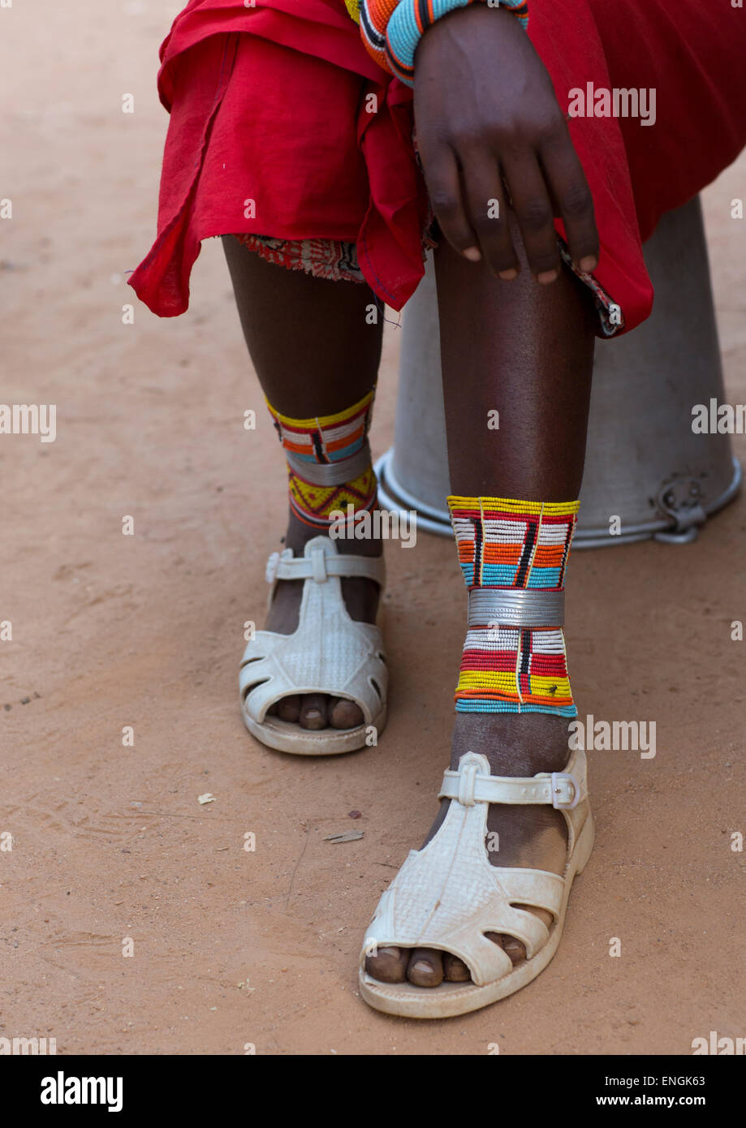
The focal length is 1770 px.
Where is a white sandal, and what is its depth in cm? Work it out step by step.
Pixel: (477, 893)
Edge pixels: (401, 1013), (577, 751)
Size in pixels = sqrt((577 - 401)**2 + (1013 - 751)**2) = 316 px
True size ~ 20.8 cm
Distance = focal length * true size / size in pixels = 1770 * 20.8 / 316 = 116.5 cm
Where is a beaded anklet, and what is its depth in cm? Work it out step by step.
Pixel: (514, 604)
Edge pixels: (511, 500), (516, 712)
Size in pixels = sqrt((516 - 511)**2 + (712 - 500)**2) = 212 px
True size ~ 14.5 cm
Distance = focal length * true size / size in pixels = 1770 * 14.5 / 212 = 121.1 cm
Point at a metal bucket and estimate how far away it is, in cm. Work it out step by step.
Pixel: (619, 421)
Edge pixels: (376, 465), (722, 376)
Size in pixels = sqrt((722 - 376)**2 + (465 - 376)**2) = 357 px
True size ~ 33.5 cm
Distance = focal length * true size / size in pixels = 1770 * 33.5 / 357 = 166.1 cm
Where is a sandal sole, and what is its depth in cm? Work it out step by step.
Pixel: (472, 992)
Edge pixels: (384, 1013), (594, 839)
Size in pixels = sqrt((594 - 384)**2 + (1013 - 839)**2) = 273 px
True size ~ 17.4 cm
Distance = focal length * true size / size in pixels = 1770 * 17.4 / 273 = 112.8 cm
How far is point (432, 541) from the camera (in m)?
1.744
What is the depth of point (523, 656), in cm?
121.0
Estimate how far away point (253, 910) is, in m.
1.237
